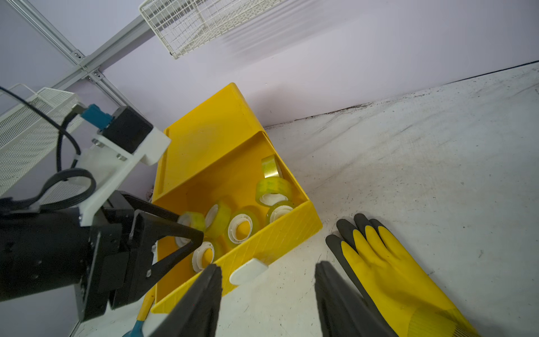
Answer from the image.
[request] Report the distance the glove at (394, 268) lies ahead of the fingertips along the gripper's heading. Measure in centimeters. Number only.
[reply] 11.8
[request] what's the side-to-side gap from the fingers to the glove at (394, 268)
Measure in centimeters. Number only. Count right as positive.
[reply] 18.0
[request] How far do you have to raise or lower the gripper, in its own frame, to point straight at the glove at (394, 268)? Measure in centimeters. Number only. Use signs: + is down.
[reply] 15.6
